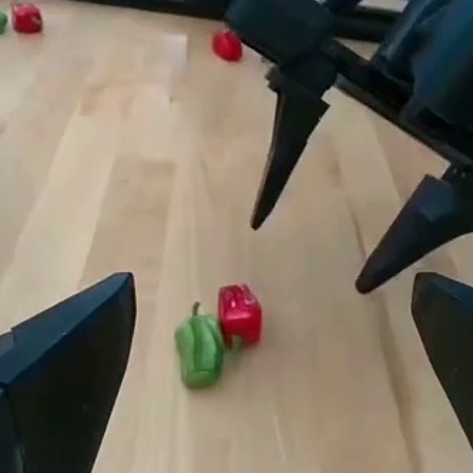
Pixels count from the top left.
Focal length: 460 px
the red pepper near [237, 302] width, estimated:
2.4 cm.
the red pepper near [237, 302] distance from lens:
26.0 cm.
real distance the red pepper near [237, 302] to the green pepper near [198, 338]:
3.1 cm.
